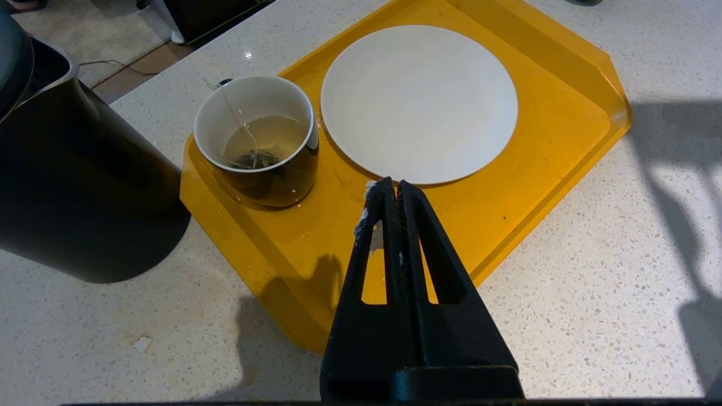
<question>Can you estimate how far point (x=450, y=43) is from the mug located at (x=259, y=143)? (in cm) Digits only.</question>
<answer>25.4</answer>
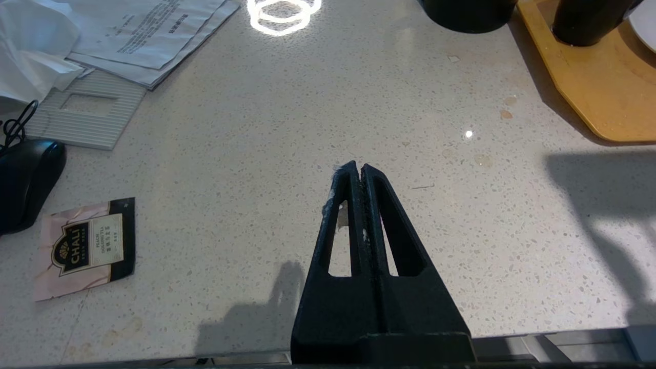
<question>Can you estimate how far point (x=366, y=70) is from the tea sachet located at (x=85, y=246)? (in cm) Digits only.</question>
<answer>39.1</answer>
